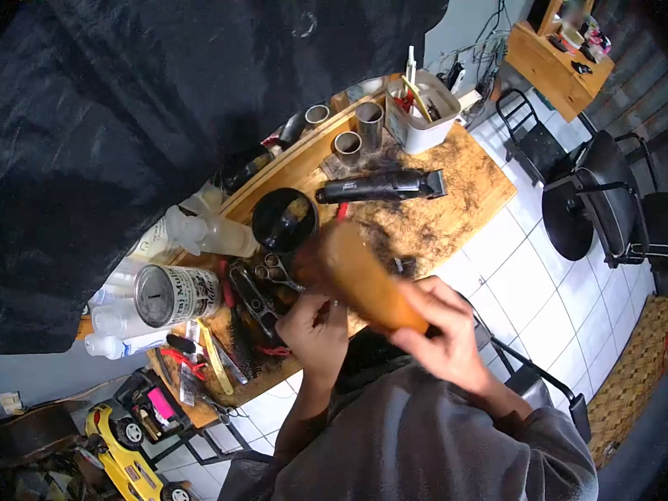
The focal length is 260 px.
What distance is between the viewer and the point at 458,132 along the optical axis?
1.265ft

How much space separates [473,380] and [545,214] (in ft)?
4.78

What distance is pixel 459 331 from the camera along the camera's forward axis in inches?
8.09

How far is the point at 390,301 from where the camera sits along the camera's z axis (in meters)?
0.21

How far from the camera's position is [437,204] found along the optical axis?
0.38 meters

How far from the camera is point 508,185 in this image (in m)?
0.37

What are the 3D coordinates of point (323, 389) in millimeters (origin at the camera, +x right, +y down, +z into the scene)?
(-11, 160, 266)

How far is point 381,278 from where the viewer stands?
201 mm

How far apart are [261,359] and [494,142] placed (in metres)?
1.60

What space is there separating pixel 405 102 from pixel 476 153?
174 mm

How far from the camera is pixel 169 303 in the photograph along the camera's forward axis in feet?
0.90

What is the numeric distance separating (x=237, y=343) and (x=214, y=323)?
0.06 metres

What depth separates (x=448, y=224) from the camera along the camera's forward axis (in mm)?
375

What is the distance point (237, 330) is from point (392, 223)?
0.30m

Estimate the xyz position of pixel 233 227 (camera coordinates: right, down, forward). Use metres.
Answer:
(-0.147, -0.034, 0.357)

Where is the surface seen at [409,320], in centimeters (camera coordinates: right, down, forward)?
(6.8, 6.3, 21.9)

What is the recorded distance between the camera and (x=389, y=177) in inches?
14.05

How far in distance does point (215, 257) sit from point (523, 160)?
5.179 feet
